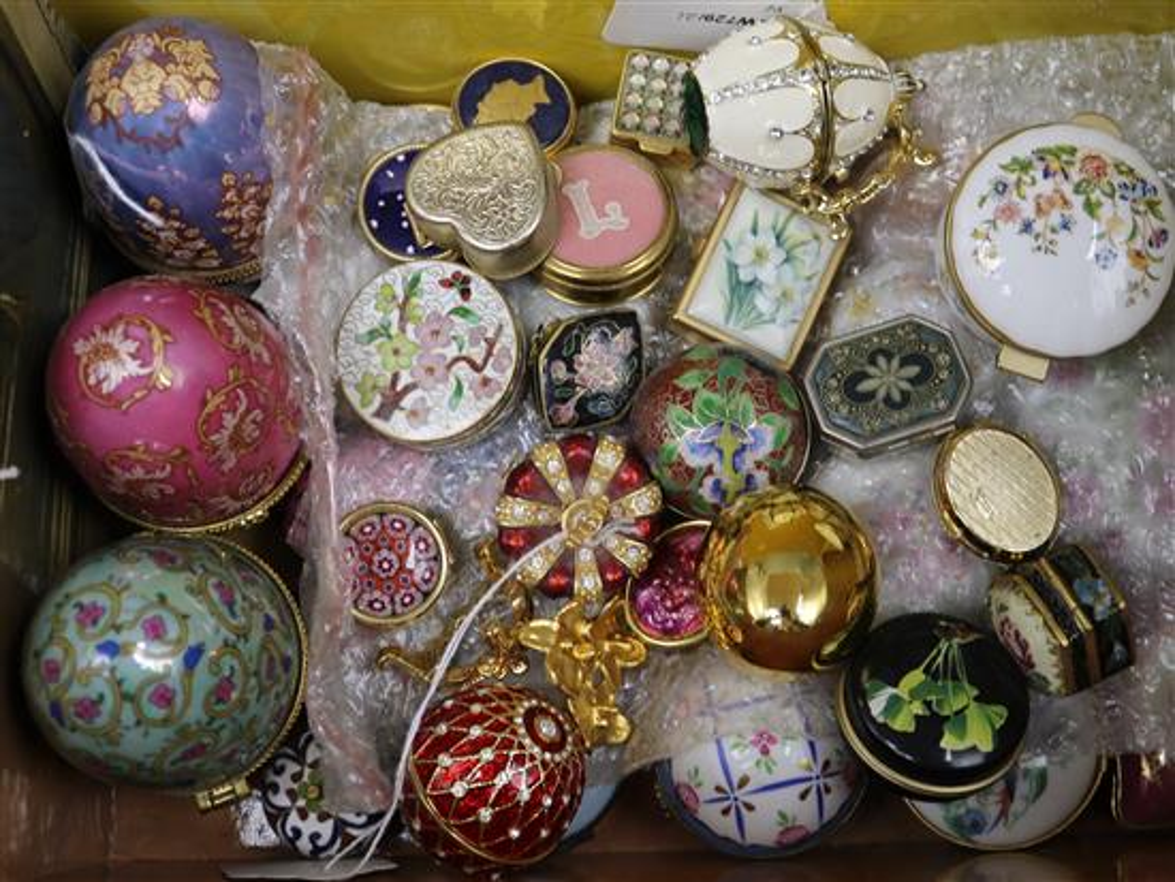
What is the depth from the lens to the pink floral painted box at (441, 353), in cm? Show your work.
Edge pixels: (335, 351), (525, 351)
True size across the line of sight ≈ 5.9 cm
Size in pixels = 525 - 335 = 190 px
Focal length ≈ 1170 px
Distance = focal length * true size / size in pixels = 1170 * 5.9 / 190 = 36.3 cm
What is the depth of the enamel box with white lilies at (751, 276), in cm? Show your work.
Edge pixels: (794, 205), (730, 345)
True size across the line of sight ≈ 4.9 cm
Size in pixels = sqrt((794 - 730)^2 + (345 - 205)^2) = 154 px
Distance = focal length * true size / size in pixels = 1170 * 4.9 / 154 = 37.2 cm
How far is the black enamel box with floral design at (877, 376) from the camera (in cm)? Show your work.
Edge pixels: (812, 409), (966, 361)
True size across the line of sight ≈ 4.9 cm
Size in pixels = sqrt((966 - 812)^2 + (409 - 361)^2) = 161 px
Distance = focal length * true size / size in pixels = 1170 * 4.9 / 161 = 35.6 cm
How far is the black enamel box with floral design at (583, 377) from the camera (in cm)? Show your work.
Edge pixels: (590, 312), (590, 428)
True size across the line of sight ≈ 3.6 cm
Size in pixels = 428 - 312 = 116 px
Distance = focal length * true size / size in pixels = 1170 * 3.6 / 116 = 36.3 cm
